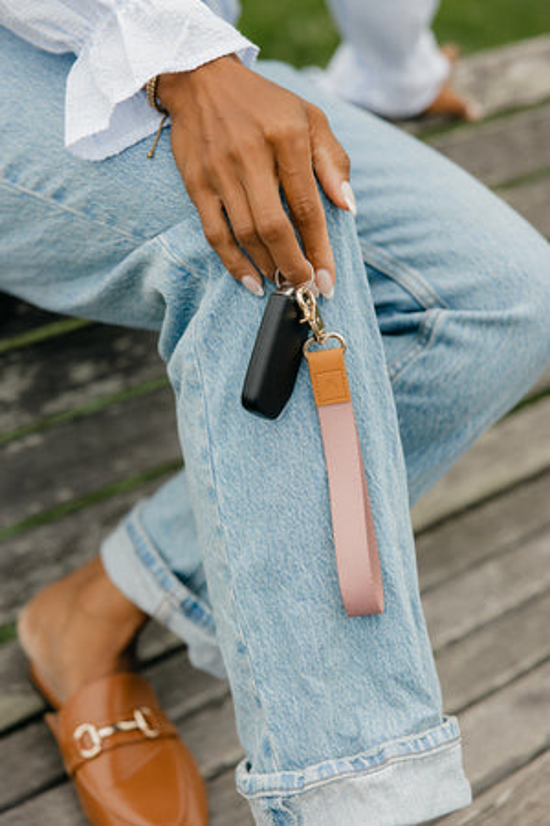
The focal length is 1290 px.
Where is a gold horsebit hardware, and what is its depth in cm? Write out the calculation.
Location: (112, 731)
Edge pixels: (77, 744), (151, 716)
Apparent span = √((151 - 77)² + (744 - 716)²) = 79 px
Actual span ≈ 5.4 cm
Distance = focal length · actual span / apparent span = 1290 · 5.4 / 79 = 88.2 cm
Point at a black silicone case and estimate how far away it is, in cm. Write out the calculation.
Location: (275, 357)
Edge pixels: (261, 415), (288, 290)
Apparent span = √((288 - 261)² + (415 - 290)²) = 128 px
Actual span ≈ 7.2 cm
Distance = focal length · actual span / apparent span = 1290 · 7.2 / 128 = 72.6 cm
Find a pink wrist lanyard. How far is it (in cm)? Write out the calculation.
Location: (343, 476)
Edge pixels: (314, 300), (365, 612)
Apparent span = √((365 - 314)² + (612 - 300)²) = 316 px
Actual span ≈ 18.0 cm
Distance = focal length · actual span / apparent span = 1290 · 18.0 / 316 = 73.5 cm
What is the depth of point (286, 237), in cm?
72.5
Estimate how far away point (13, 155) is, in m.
0.791
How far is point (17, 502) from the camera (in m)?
1.078
